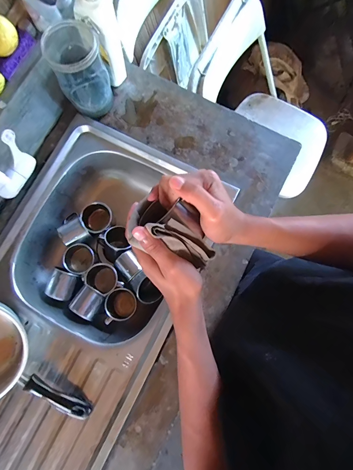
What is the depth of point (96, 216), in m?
0.622
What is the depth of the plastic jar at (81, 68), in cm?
52.9
